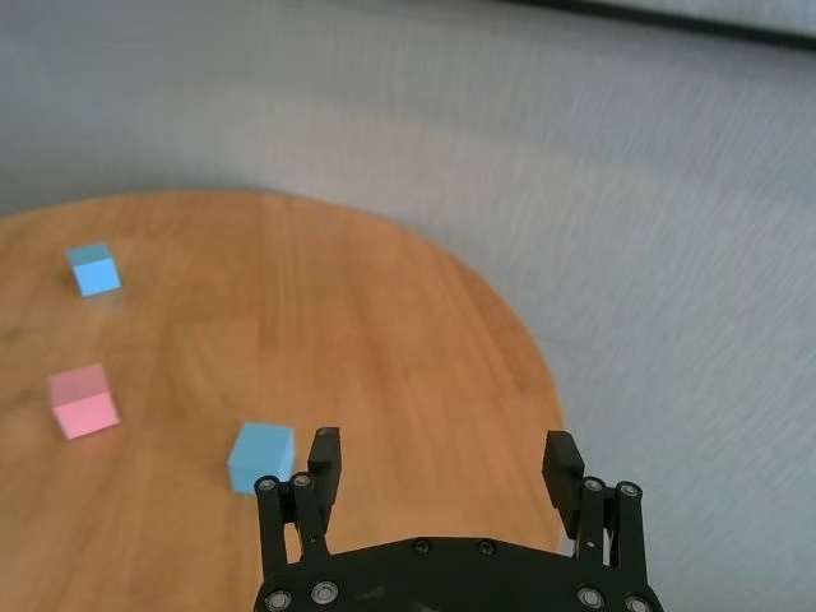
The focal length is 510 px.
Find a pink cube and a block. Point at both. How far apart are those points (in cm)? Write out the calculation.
Pink cube: pixel (83, 407), depth ≈ 30.7 cm
Block: pixel (264, 446), depth ≈ 29.4 cm
Offset across the image ≈ 11.8 cm
Depth offset = 30.7 − 29.4 = 1.3 cm
Distance = √(offset across the image² + depth offset²) = √(11.8² + 1.3²) = 11.9 cm
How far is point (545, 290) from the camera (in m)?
0.595
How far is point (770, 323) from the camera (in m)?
0.540
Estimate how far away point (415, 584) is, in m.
0.102
